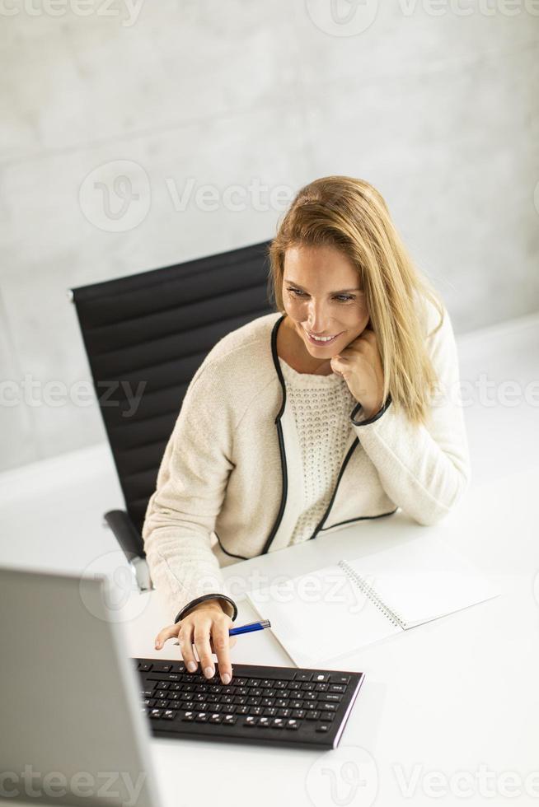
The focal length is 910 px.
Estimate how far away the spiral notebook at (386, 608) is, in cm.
135.4
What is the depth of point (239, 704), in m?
1.16
